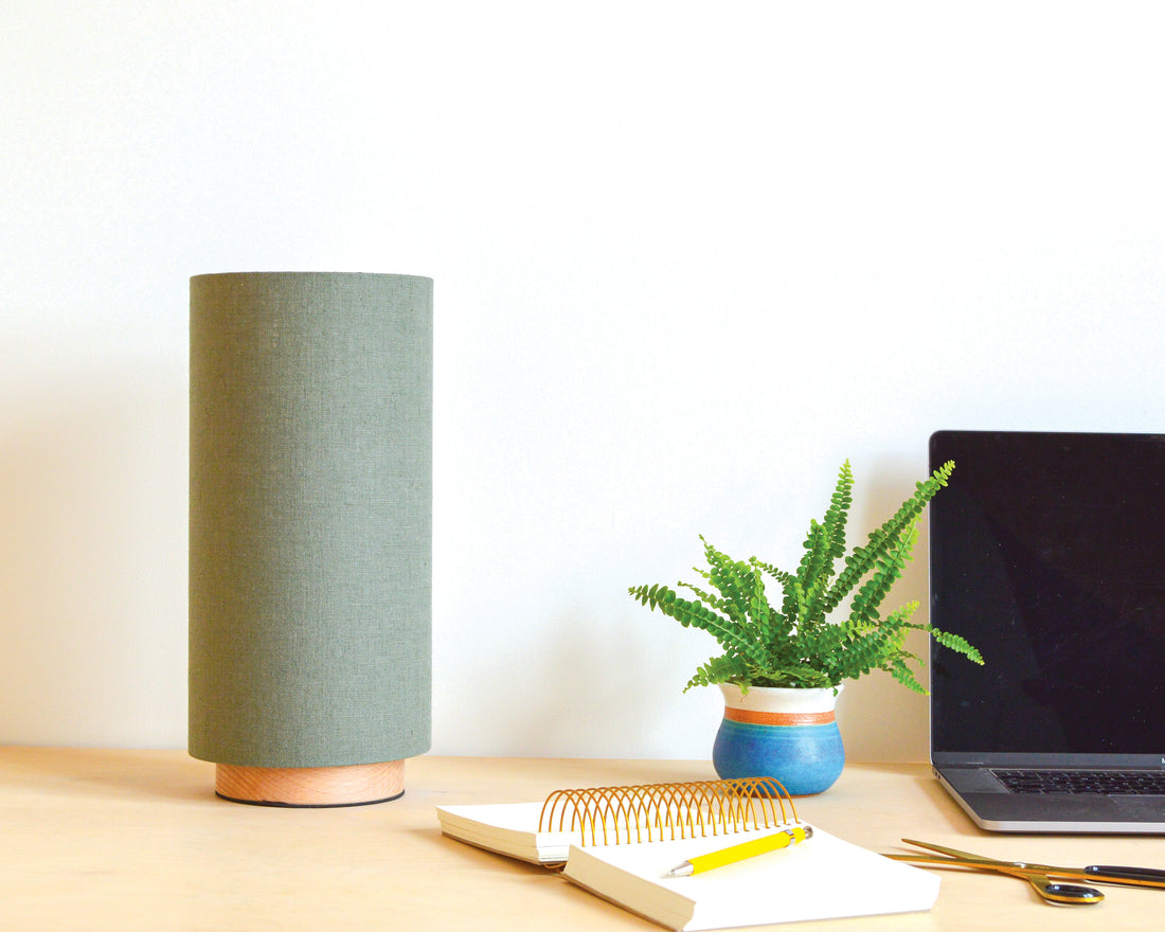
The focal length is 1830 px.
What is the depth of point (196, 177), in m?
1.431
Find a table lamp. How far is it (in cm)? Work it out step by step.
Position in the image: (310, 534)
Edges: (310, 804), (315, 272)
Size in pixels = sqrt((315 - 310)**2 + (804 - 272)**2) = 532 px
True size ~ 35.1 cm
Depth = focal length * true size / size in pixels = 1830 * 35.1 / 532 = 120.7 cm
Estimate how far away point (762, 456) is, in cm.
140.5
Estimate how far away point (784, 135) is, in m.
1.404
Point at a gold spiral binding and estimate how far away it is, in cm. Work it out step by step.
Position in the image: (666, 810)
Edges: (538, 817), (792, 803)
Size in pixels = sqrt((792 - 538)**2 + (817 - 803)**2) = 254 px
True size ~ 15.5 cm
Depth = focal length * true size / size in pixels = 1830 * 15.5 / 254 = 111.7 cm
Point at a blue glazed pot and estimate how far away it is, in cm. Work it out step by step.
Position in the image: (781, 737)
Edges: (720, 724), (845, 752)
Size in pixels = sqrt((845 - 720)**2 + (752 - 724)**2) = 128 px
True size ~ 8.6 cm
Depth = focal length * true size / size in pixels = 1830 * 8.6 / 128 = 123.0 cm
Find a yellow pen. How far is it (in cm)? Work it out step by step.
Position in the image: (741, 850)
Edges: (664, 875), (812, 829)
Size in pixels = sqrt((812 - 664)**2 + (875 - 829)**2) = 155 px
True size ~ 8.8 cm
Depth = focal length * true size / size in pixels = 1830 * 8.8 / 155 = 103.9 cm
